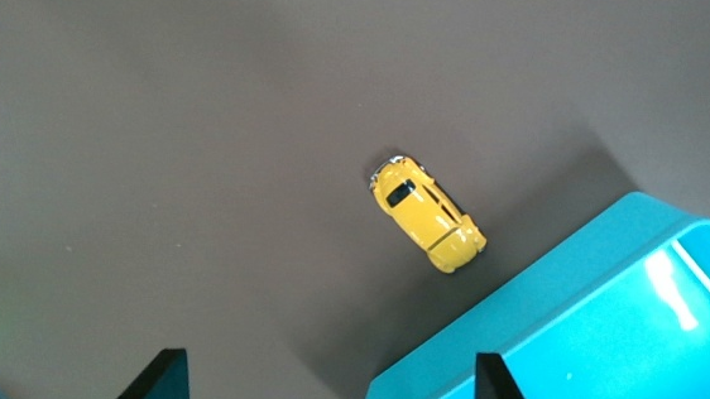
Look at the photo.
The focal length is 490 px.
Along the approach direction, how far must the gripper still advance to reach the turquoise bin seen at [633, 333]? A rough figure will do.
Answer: about 0.25 m
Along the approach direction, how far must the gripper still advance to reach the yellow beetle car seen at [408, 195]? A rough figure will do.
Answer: about 0.22 m
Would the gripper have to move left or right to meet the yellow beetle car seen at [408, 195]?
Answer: right
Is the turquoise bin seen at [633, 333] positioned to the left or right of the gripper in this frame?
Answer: right
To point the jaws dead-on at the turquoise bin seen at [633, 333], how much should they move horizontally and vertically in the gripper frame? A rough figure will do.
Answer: right 0.25 m / down 0.10 m
